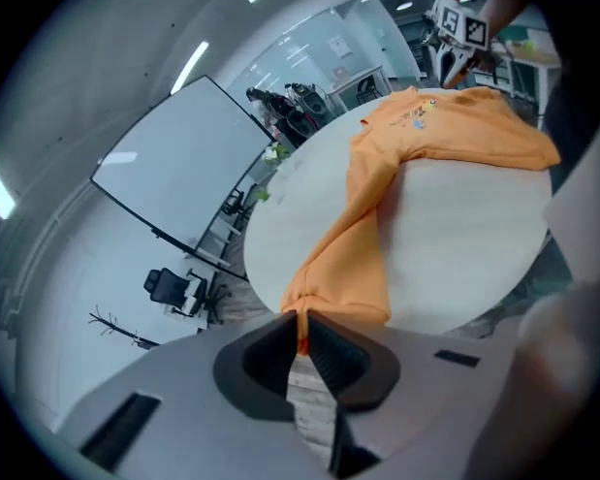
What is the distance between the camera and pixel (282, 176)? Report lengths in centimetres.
It's 68.5 cm away.
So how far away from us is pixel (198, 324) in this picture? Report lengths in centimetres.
It's 186.4 cm away.
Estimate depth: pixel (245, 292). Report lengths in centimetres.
It's about 170.7 cm away.
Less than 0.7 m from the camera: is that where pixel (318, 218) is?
yes
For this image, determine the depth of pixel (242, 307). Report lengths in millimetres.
Its depth is about 1590 mm.
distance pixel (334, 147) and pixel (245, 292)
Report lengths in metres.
Straight line: 1.773 m.
